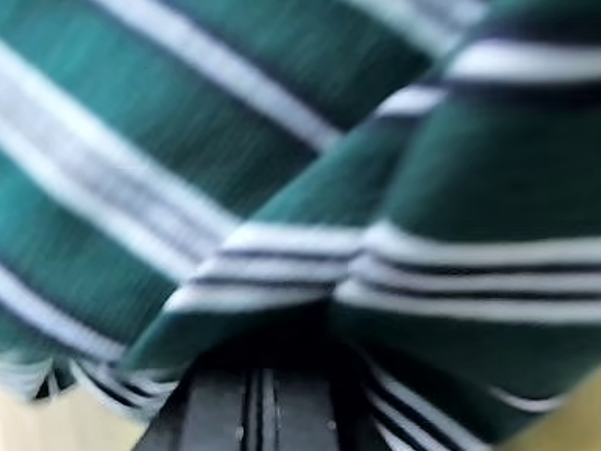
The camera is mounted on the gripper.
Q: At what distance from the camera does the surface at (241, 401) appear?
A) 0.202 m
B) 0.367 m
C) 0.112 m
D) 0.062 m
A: D) 0.062 m
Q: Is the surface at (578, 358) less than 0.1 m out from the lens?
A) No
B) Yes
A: B) Yes
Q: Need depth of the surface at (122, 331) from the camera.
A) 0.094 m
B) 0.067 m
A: B) 0.067 m
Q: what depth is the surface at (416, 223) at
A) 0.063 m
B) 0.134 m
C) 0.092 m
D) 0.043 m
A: A) 0.063 m
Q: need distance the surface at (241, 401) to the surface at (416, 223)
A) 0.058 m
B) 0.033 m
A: B) 0.033 m
